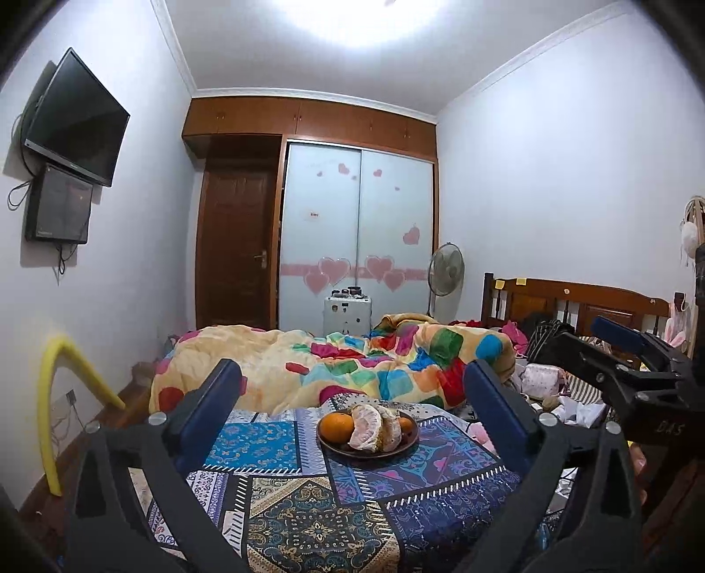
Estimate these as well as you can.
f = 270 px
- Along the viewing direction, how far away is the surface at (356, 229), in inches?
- 94.5 in
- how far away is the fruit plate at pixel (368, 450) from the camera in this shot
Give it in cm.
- 37.3 cm
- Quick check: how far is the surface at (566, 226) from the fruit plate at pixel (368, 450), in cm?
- 153.4 cm
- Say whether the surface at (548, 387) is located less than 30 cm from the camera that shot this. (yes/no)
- no
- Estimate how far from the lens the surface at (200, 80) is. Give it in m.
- 1.667 m
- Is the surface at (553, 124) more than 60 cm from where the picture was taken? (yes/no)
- yes
